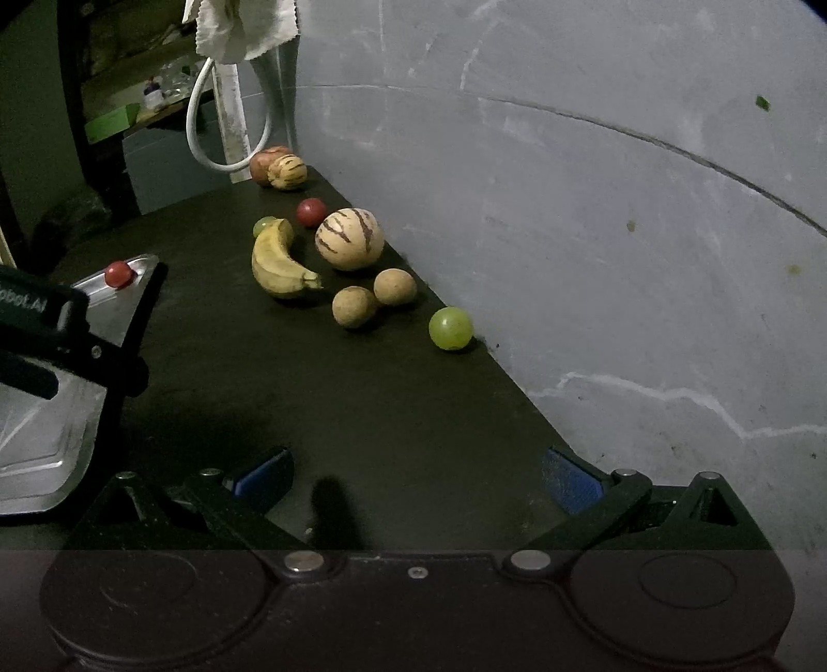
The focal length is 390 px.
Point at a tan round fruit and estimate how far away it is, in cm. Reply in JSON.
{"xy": [349, 237], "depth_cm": 27.4}
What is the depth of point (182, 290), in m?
0.308
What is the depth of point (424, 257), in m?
0.293
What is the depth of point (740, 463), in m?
0.095
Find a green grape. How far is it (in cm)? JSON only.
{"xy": [449, 327], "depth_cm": 22.4}
